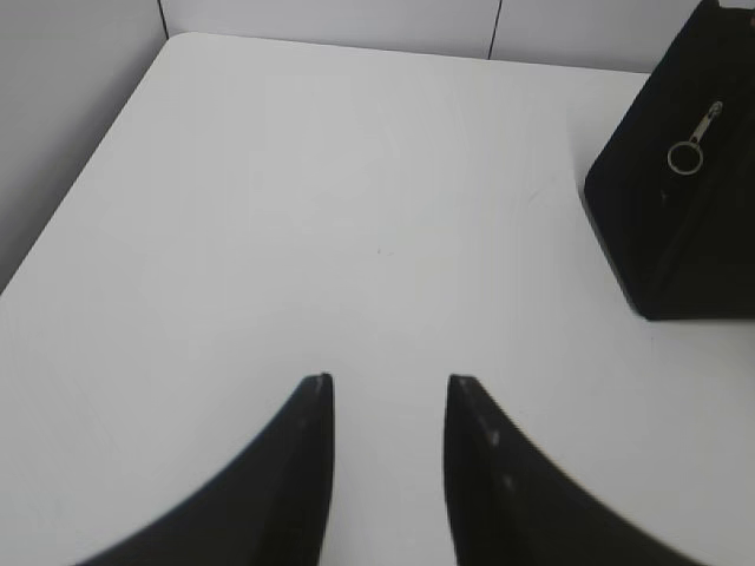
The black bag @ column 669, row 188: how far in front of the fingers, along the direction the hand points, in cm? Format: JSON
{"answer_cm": 30.9}

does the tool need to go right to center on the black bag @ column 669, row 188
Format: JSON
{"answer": true}

